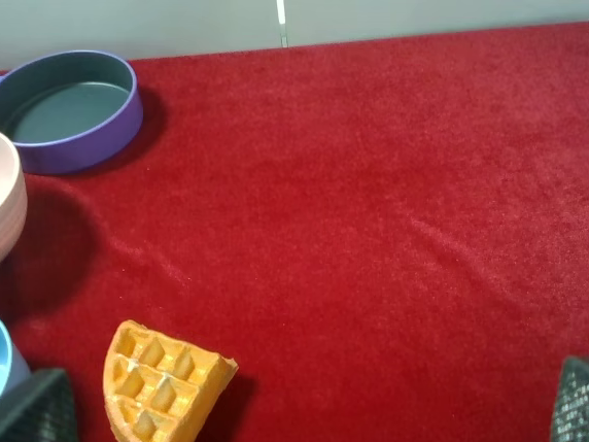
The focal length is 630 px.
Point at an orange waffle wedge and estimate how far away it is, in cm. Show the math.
Pixel: (164, 383)
Edges: (104, 369), (203, 424)
Apparent size = √((203 - 104)² + (424 - 369)²) = 113 px
Physical size ≈ 7.3 cm
Depth = focal length × physical size / apparent size = 630 × 7.3 / 113 = 40.7 cm
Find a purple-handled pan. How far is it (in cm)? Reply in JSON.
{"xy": [68, 107], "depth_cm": 62.2}
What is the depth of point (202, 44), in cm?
69.8
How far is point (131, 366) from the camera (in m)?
0.40
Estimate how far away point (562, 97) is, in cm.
58.4
